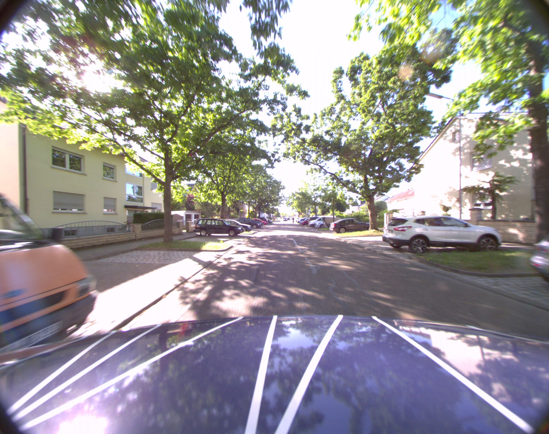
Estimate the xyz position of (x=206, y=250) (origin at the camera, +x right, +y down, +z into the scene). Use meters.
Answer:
(-3.47, 1.55, 9.69)

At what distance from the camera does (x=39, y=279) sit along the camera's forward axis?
207cm

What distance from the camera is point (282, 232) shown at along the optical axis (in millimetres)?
21566

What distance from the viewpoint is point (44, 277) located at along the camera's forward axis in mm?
2131

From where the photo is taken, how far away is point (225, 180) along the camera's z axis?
20.2 metres

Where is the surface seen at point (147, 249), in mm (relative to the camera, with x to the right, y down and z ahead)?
(-6425, 1492, 9652)

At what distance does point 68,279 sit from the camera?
2.31 metres

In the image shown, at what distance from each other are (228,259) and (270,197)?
34.9 metres

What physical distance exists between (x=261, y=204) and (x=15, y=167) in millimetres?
38949

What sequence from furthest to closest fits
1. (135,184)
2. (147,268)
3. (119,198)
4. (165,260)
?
(135,184)
(119,198)
(165,260)
(147,268)

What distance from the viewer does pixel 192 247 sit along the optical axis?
9975 millimetres

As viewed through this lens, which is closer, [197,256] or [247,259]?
[247,259]

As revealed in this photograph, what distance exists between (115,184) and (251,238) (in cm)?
1258

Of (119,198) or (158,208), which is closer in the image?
(119,198)

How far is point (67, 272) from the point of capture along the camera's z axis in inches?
95.8

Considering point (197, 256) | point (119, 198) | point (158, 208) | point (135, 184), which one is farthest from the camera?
point (158, 208)

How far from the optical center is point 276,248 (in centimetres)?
1033

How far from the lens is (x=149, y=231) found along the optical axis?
52.0 ft

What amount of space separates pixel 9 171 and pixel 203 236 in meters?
11.1

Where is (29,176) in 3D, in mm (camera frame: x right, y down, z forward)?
(-13829, -2410, 10815)

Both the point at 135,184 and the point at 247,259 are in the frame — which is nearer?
the point at 247,259

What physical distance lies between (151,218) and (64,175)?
5598mm

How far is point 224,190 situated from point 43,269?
53.9 feet
